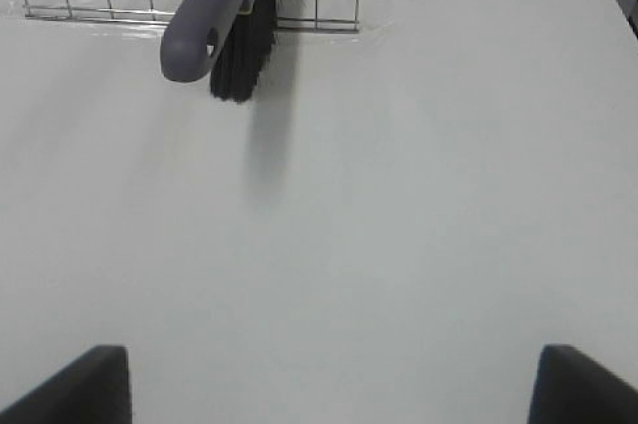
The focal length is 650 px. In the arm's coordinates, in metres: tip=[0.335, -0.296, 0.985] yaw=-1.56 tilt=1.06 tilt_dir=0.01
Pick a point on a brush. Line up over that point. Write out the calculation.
Brush: at (227, 11)
Where the gripper would land: below the image
Offset right in the image ≈ -0.055 m
Offset up in the image ≈ 0.293 m
Image right, in the arm's axes = (cos(yaw), sin(yaw)) = (cos(-1.56), sin(-1.56)) = (0.011, -1.000)
Image up, in the arm's axes = (-sin(yaw), cos(yaw)) = (1.000, 0.011)
Move = offset right × image right + offset up × image up = -0.055 × (0.011, -1.000) + 0.293 × (1.000, 0.011) = (0.292, 0.058) m
New position = tip + move = (0.335, -0.296) + (0.292, 0.058) = (0.627, -0.238) m
Length of the move = √(0.292² + 0.058²) = 0.298 m
Lined up to begin with (within 0.02 m)? 0.298 ≥ 0.02, so no
